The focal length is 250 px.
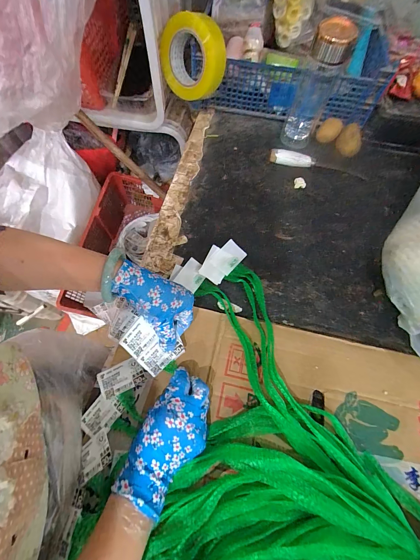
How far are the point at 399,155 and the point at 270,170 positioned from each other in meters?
0.28

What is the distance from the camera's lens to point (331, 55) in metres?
0.40

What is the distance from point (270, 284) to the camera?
43.5cm

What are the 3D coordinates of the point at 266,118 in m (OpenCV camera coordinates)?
(0.126, -0.360, 0.567)

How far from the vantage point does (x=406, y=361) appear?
0.38 metres

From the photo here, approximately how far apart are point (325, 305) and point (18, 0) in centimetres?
63.4

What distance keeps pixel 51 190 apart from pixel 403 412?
926 millimetres

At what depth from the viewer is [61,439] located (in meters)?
0.29

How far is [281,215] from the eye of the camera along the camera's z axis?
1.596ft

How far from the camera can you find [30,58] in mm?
379

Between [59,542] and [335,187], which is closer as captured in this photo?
[59,542]

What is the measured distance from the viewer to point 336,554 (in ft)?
0.84

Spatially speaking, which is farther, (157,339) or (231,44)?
(231,44)

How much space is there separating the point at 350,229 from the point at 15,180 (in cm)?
83.7

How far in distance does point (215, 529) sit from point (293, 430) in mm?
137

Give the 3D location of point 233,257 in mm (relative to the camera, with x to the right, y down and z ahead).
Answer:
(41, -39, 446)

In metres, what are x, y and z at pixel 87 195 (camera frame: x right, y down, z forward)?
(-0.363, -0.250, 0.753)

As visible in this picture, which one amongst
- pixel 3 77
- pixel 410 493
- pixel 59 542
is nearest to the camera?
pixel 59 542

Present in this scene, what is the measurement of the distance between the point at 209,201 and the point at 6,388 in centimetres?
40.7

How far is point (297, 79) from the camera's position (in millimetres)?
487

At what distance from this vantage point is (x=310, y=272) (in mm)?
448

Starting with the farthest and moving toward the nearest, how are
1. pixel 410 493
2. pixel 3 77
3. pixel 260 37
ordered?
pixel 260 37 > pixel 3 77 > pixel 410 493

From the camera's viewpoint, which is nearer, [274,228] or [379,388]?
[379,388]
